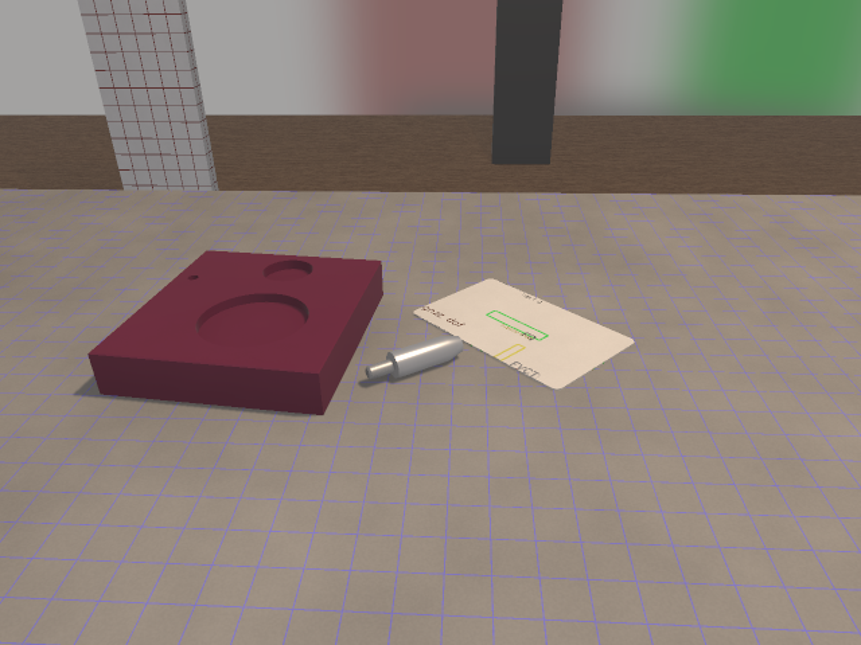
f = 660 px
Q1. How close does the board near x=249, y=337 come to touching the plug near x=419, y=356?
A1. 1.0 cm.

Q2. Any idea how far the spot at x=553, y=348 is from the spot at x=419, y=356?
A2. 5.9 cm.

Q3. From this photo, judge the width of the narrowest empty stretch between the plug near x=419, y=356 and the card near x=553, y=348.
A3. 0.8 cm.

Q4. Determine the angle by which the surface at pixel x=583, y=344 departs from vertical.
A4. 90°.

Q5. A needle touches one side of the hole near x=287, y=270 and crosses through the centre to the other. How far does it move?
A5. 2.3 cm.

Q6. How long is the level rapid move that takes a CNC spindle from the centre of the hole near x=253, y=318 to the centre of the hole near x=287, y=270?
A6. 4.6 cm.

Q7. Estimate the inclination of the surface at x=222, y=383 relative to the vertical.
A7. 0°.

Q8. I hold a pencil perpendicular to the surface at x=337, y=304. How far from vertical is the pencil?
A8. 0°.

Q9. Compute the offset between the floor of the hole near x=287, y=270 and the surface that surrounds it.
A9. 0.5 cm.

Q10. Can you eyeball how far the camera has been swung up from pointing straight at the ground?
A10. 61°.

